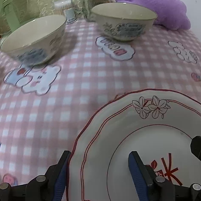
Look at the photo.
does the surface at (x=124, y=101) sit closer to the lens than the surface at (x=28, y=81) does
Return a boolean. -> true
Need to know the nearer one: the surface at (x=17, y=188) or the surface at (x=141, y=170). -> The surface at (x=17, y=188) is nearer the lens.
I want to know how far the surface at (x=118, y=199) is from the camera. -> Depth: 9.7 cm.
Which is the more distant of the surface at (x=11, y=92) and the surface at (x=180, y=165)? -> Looks like the surface at (x=11, y=92).
